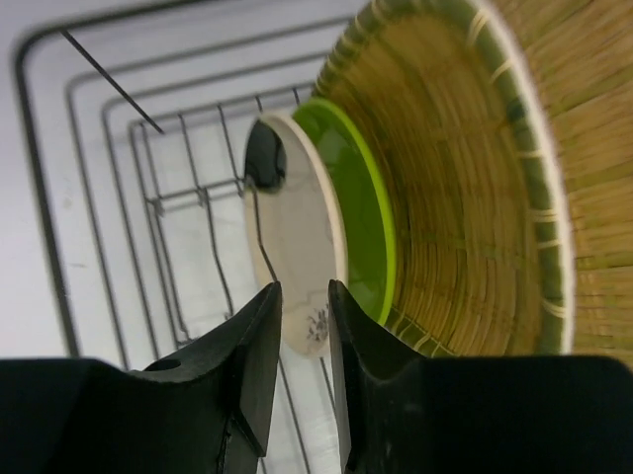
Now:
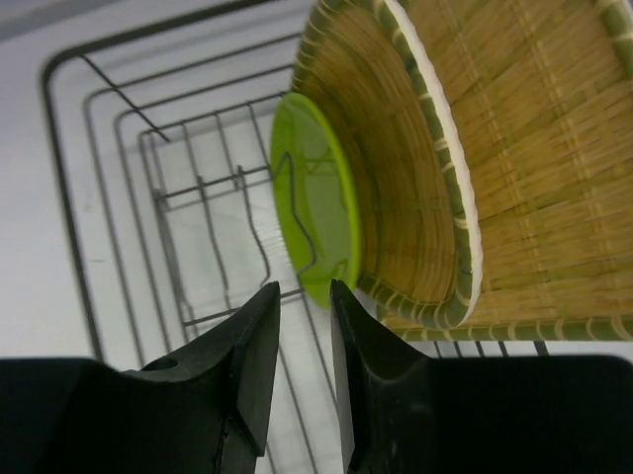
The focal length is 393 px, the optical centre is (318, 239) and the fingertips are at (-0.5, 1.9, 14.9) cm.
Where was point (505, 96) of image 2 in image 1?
[581, 131]
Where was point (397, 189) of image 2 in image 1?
[434, 219]
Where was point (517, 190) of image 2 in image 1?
[583, 240]
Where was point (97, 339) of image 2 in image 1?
[76, 349]
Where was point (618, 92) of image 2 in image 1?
out of view
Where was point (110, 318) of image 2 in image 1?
[93, 330]
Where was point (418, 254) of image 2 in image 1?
[458, 298]
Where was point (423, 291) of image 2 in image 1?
[465, 344]
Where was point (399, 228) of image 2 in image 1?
[432, 262]
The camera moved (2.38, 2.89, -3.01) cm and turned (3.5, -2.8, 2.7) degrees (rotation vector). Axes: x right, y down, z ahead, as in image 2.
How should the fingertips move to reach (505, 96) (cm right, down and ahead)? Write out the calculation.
In image 1: (581, 131)
Lens distortion: small
With the camera's turn undone = (581, 131) rotated by (-3.5, 2.8, -2.7) degrees = (600, 140)
Shift in x = 600 - 505 = 95 px
Pixels from centre = 600 - 318 = 282 px
Depth = (focal length * move right - pixels from centre * move ahead) / shift = (393 * 2.38 - 282 * (-3.01)) / 95 = (935.34 - (-848.82)) / 95 = 1784.16 / 95 = 18.8 cm
Right of the camera = (x - centre x) * depth / focal length = (505 - 318) * 18.8 / 393 = 8.9 cm
Down from the camera = (y - centre y) * depth / focal length = (96 - 239) * 18.8 / 393 = -6.8 cm
From the fingertips = (right, down, depth) - fingertips = (8.9, -6.8, 18.8) - (-0.5, 1.9, 14.9) = (9.4, -8.7, 3.9) cm
Would closing now pinch that exact spot? no
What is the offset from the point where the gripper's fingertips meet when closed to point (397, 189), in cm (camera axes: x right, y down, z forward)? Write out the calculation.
In image 1: (434, 219)
Lens distortion: small
With the camera's turn undone = (434, 219) rotated by (-3.5, 2.8, -2.7) degrees = (454, 237)
Shift in x = 454 - 397 = 57 px
Pixels from centre = 454 - 318 = 136 px
Depth = (focal length * move right - pixels from centre * move ahead) / shift = (393 * 2.38 - 136 * (-3.01)) / 57 = (935.34 - (-409.36)) / 57 = 1344.7 / 57 = 23.6 cm
Right of the camera = (x - centre x) * depth / focal length = (397 - 318) * 23.6 / 393 = 4.7 cm
Down from the camera = (y - centre y) * depth / focal length = (189 - 239) * 23.6 / 393 = -3.0 cm
From the fingertips = (right, down, depth) - fingertips = (4.7, -3.0, 23.6) - (-0.5, 1.9, 14.9) = (5.2, -4.9, 8.7) cm
Would closing now pinch that exact spot? no
